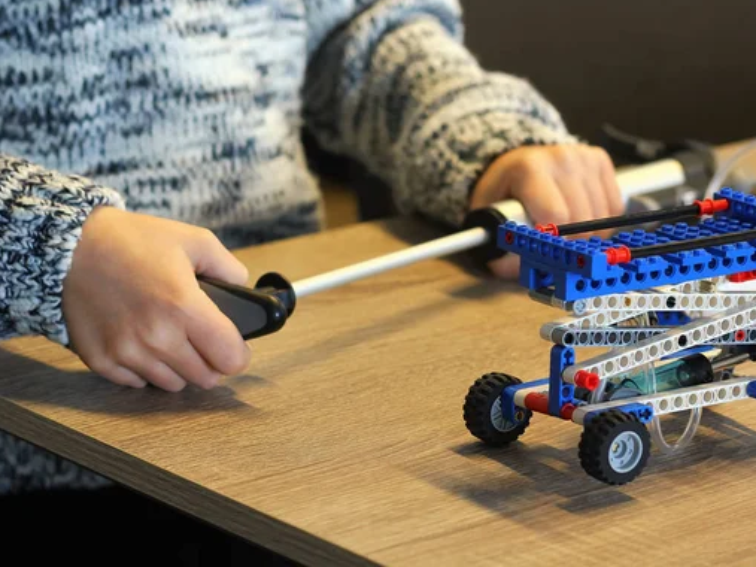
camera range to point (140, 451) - 91.2 cm.
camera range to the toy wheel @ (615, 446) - 84.8 cm.
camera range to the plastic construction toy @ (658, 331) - 88.3 cm.
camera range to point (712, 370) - 90.8 cm.
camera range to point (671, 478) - 87.3 cm.
